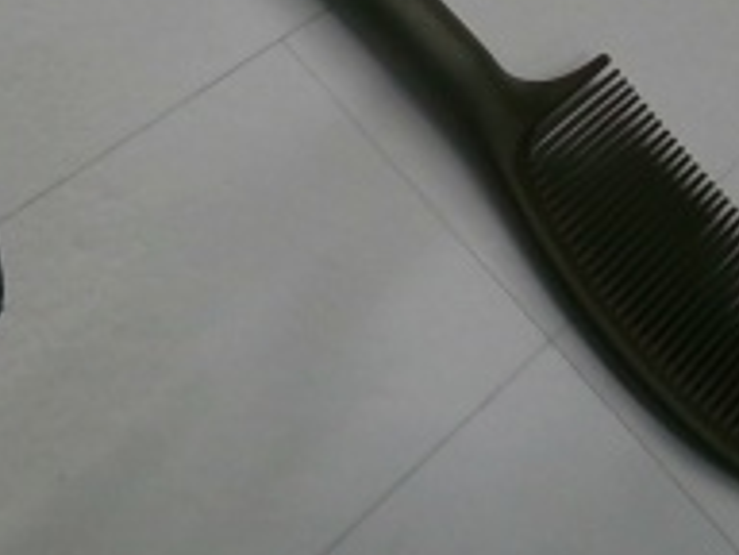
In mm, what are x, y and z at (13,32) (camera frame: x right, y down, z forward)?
(-81, -55, 182)

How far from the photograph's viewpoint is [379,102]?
7.60 inches

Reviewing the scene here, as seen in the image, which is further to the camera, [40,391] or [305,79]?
[305,79]

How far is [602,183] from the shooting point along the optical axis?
193 millimetres

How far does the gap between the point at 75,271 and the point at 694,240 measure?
138 millimetres

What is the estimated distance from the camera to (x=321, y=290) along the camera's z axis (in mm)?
178

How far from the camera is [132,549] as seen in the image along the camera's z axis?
0.16m

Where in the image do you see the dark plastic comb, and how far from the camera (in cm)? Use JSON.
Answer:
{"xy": [606, 198], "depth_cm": 19.2}

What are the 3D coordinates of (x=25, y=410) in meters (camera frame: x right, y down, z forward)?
(-0.067, 0.026, 0.161)

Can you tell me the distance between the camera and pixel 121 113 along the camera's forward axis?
181 millimetres

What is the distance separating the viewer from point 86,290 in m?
0.17

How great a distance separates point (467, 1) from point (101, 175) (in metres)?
0.10

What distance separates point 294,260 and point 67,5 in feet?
0.26

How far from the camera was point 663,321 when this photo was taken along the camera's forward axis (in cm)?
18.6

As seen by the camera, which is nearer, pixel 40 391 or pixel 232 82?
pixel 40 391

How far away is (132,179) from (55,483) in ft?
0.21

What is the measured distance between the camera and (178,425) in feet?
0.54

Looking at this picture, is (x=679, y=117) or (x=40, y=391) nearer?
(x=40, y=391)
